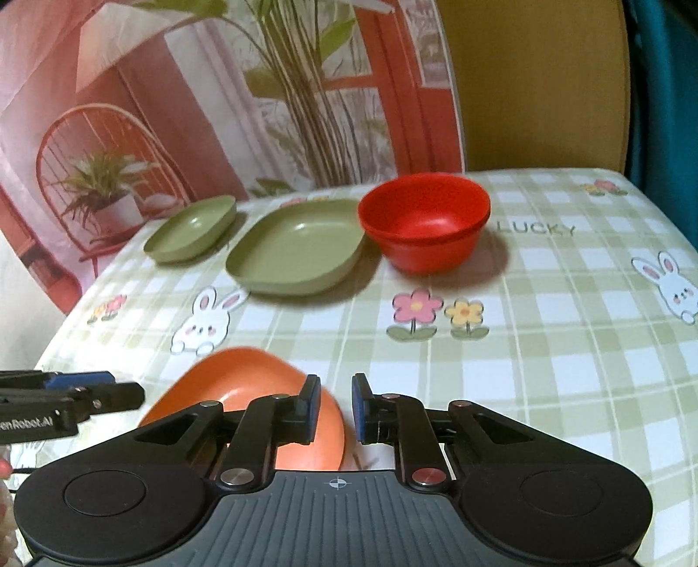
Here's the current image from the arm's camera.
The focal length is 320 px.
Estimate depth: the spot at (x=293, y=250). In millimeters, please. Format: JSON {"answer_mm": 354}
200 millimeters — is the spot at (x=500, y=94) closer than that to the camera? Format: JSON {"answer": false}
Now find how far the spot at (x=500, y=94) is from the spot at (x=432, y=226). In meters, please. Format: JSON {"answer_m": 0.273}
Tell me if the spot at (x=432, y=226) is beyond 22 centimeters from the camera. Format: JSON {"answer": true}
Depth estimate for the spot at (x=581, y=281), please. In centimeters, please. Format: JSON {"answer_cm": 22.3}
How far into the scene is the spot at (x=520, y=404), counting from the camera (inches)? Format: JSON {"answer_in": 6.9}
